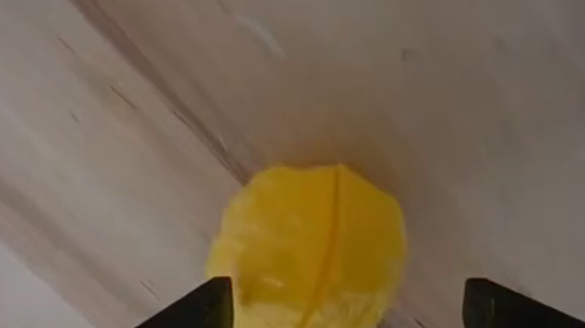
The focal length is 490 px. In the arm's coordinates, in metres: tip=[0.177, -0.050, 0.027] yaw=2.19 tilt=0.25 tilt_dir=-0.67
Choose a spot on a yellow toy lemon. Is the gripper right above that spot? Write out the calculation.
Yellow toy lemon: at (310, 268)
Spot straight below the gripper: (351, 304)
Gap right in the picture ≈ -0.009 m
Gap up in the picture ≈ 0.009 m
Picture right, in the arm's axes = (cos(yaw), sin(yaw)) = (cos(2.19), sin(2.19)) = (-0.580, 0.814)
Picture up, in the arm's axes = (-sin(yaw), cos(yaw)) = (-0.814, -0.580)
Move = gap right * picture right + gap up * picture up = -0.009 * (-0.580, 0.814) + 0.009 * (-0.814, -0.580) = (-0.002, -0.013) m
Target = tip + move = (0.177, -0.050) + (-0.002, -0.013) = (0.175, -0.063) m
Distance to move = sqrt((-0.002)^2 + (-0.013)^2) = 0.013 m
Lined up (within 0.02 m)? 0.013 < 0.02, so yes
